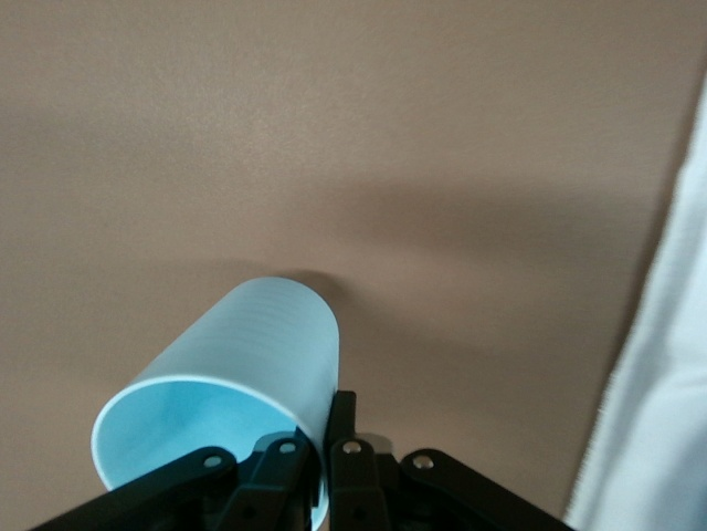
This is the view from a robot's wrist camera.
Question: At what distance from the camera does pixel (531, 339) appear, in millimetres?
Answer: approx. 219 millimetres

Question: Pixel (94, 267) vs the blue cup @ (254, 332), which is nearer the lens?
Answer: the blue cup @ (254, 332)

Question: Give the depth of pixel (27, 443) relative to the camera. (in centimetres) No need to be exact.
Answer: approx. 25 centimetres

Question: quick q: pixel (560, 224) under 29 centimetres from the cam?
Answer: yep

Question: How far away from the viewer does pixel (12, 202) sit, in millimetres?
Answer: approx. 218 millimetres

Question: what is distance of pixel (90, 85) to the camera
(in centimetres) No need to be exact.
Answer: approx. 20 centimetres

